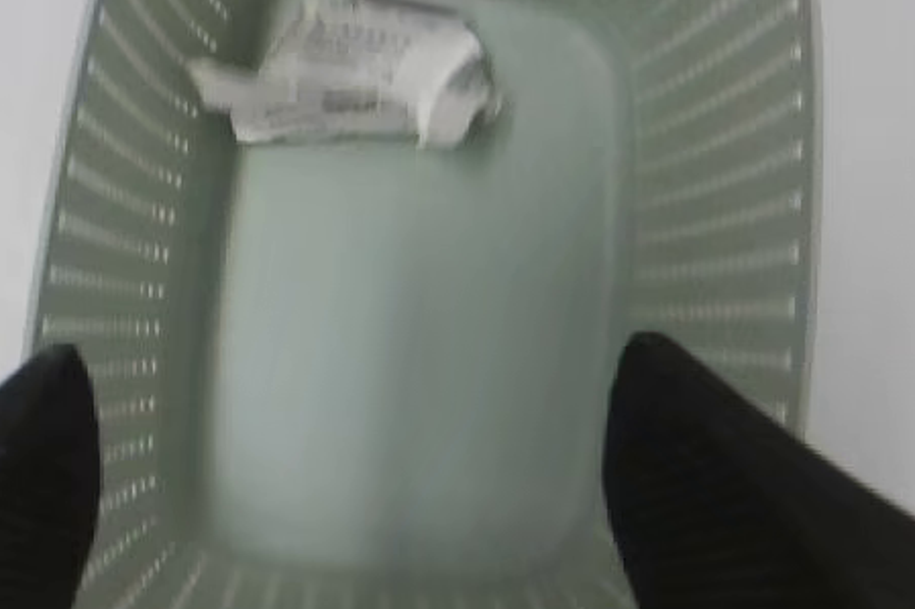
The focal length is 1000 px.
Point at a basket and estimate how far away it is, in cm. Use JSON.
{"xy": [349, 345], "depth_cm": 27.7}
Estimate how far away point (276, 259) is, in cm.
27.8
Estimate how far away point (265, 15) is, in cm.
28.2
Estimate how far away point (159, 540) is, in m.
0.247
